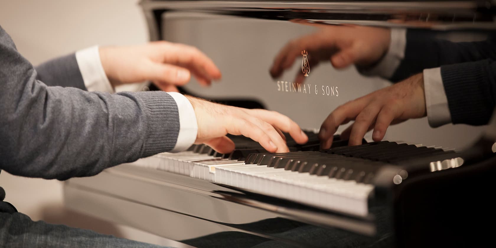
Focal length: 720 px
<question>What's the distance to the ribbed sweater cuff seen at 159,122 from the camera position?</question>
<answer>1101 mm</answer>
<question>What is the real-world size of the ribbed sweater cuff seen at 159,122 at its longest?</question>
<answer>95 mm</answer>
